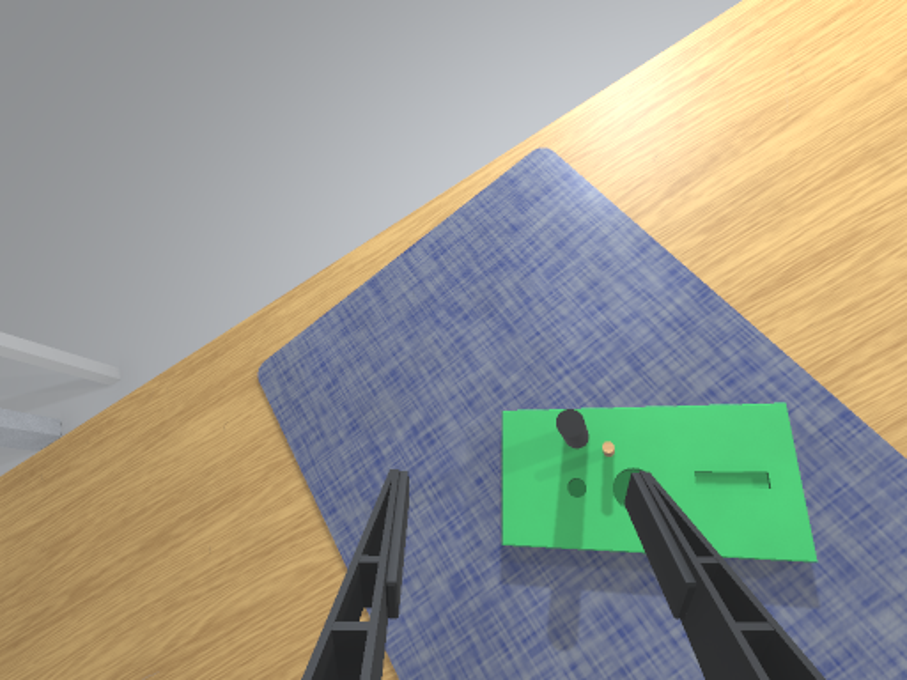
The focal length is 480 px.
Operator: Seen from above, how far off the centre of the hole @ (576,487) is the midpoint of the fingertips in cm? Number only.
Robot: 0.9
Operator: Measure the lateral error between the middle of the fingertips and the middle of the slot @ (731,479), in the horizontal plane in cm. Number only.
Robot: 7.8
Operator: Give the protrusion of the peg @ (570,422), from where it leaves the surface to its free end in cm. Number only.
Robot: 4.0
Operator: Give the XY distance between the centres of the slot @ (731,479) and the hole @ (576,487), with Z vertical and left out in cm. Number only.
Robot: 7.2
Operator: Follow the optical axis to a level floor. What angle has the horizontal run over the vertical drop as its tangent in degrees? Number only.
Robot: 27
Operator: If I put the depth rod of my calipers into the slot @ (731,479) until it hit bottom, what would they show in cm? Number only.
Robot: 0.3
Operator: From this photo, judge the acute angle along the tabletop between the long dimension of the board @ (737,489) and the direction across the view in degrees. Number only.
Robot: 2
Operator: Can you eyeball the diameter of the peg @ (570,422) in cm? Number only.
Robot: 1.3
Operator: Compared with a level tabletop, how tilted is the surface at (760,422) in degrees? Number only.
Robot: 0
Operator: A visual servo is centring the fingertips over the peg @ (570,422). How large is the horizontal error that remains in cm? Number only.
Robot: 3.5
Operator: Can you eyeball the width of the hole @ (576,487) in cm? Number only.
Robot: 1.0
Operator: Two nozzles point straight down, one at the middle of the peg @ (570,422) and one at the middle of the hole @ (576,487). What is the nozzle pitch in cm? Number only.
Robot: 2.6
